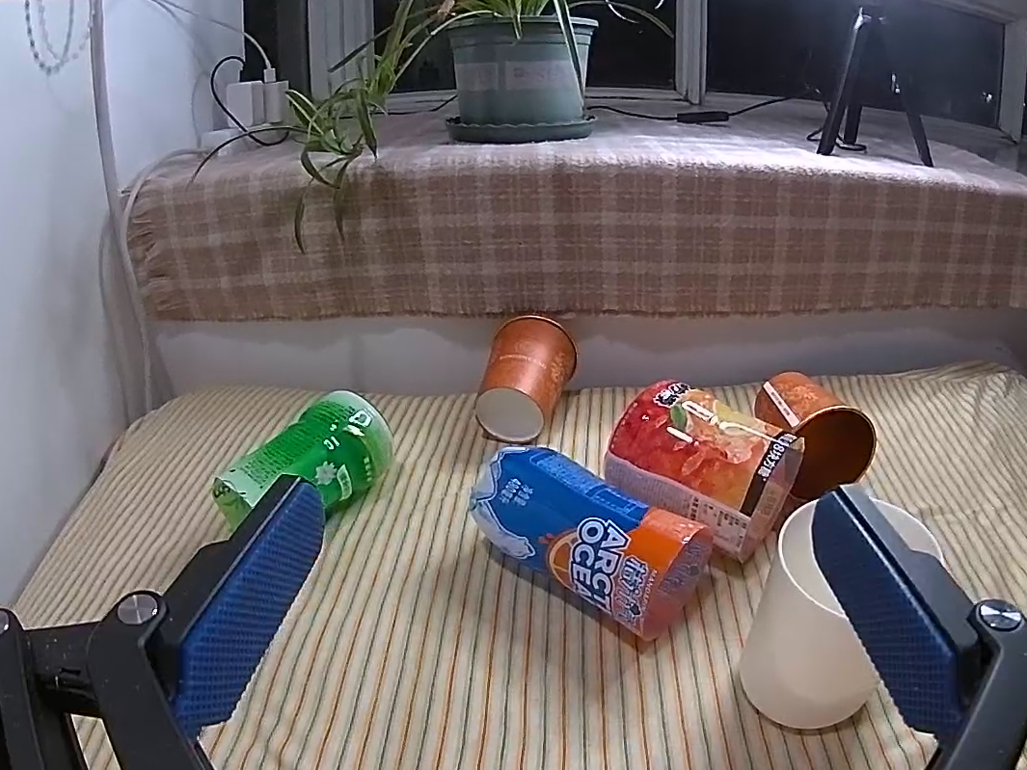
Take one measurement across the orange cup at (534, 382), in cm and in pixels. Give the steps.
Physical size ≈ 6.0 cm
Edge pixels: (485, 368), (564, 391)
Size in pixels = √((564 − 485)² + (391 − 368)²) = 82 px
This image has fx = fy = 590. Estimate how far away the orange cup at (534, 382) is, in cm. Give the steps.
Depth = focal length × physical size / size in pixels = 590 × 6.0 / 82 = 43.2 cm
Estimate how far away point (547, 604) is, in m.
0.292
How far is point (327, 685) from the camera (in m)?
0.233
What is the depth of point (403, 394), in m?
0.523
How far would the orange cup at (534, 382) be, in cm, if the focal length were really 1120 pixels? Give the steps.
Depth = focal length × physical size / size in pixels = 1120 × 6.0 / 82 = 82.0 cm
